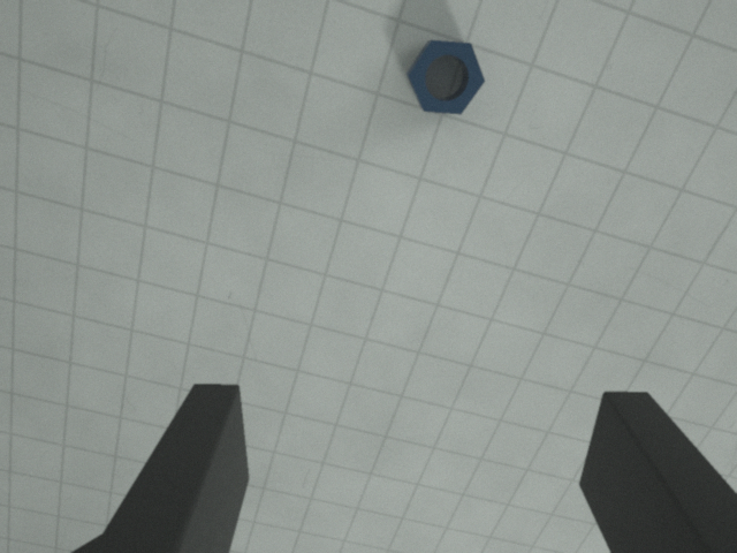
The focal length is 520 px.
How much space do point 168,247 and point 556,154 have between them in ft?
0.440

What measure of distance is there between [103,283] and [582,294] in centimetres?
17.2

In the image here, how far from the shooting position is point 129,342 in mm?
195

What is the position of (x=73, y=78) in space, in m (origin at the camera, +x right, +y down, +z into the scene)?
(-0.090, -0.060, 0.157)

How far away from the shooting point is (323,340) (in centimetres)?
19.5

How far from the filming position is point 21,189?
0.561 feet

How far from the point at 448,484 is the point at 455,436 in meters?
0.027

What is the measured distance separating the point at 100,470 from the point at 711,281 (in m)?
0.253

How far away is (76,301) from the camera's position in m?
0.188

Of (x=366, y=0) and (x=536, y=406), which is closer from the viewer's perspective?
(x=366, y=0)

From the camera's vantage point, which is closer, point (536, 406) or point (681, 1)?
point (681, 1)

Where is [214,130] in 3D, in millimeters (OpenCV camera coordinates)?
(-49, -46, 163)

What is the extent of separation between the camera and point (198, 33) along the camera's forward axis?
0.152 m

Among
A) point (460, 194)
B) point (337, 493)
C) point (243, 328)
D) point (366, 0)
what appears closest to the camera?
point (366, 0)

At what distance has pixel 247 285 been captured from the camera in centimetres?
18.5

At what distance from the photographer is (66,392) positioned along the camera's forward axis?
0.204 meters

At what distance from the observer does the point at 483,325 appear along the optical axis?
192mm

